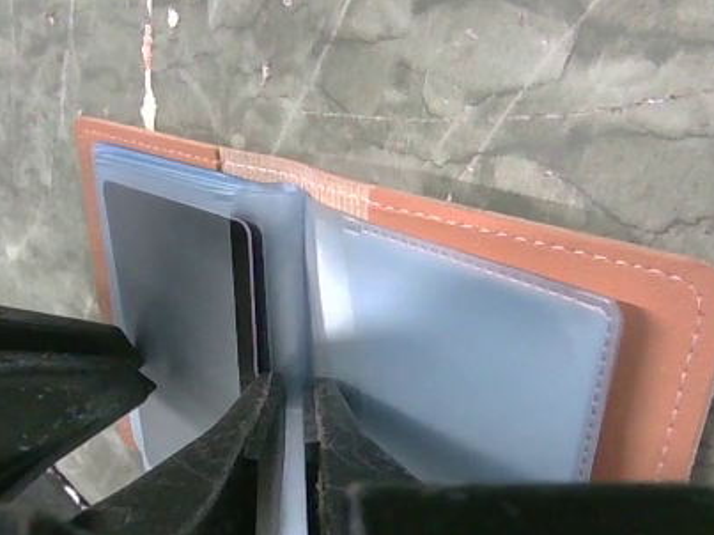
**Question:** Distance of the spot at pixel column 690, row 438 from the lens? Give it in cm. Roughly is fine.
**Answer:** about 10 centimeters

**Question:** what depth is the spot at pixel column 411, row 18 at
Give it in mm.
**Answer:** about 115 millimeters

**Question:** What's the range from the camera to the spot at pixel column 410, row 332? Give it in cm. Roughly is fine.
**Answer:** about 13 centimeters

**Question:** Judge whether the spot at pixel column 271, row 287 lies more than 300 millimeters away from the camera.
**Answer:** nope

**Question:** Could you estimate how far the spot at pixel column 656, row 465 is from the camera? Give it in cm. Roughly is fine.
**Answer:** about 10 centimeters

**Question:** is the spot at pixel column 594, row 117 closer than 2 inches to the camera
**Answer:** nope

